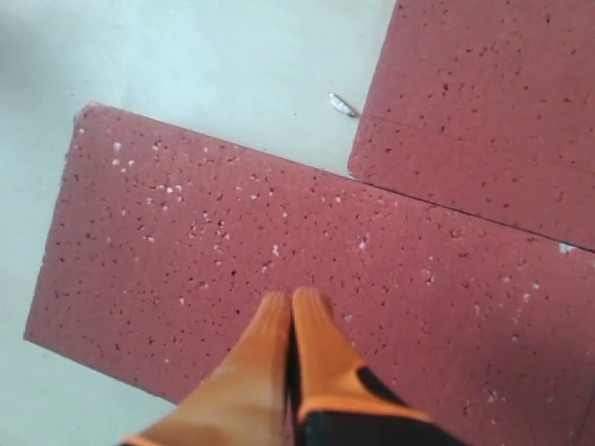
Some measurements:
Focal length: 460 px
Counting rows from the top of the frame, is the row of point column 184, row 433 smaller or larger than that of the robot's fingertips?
The row number is larger for point column 184, row 433.
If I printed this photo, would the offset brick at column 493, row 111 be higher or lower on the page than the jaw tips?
The offset brick at column 493, row 111 is higher in the photo.
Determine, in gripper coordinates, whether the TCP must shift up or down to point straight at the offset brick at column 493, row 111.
Shift up.
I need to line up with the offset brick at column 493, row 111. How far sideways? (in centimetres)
For the offset brick at column 493, row 111: 7.6 cm right.
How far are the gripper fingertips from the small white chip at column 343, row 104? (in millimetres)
Distance is 143 mm.
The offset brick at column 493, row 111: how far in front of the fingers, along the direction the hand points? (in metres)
Approximately 0.075 m.
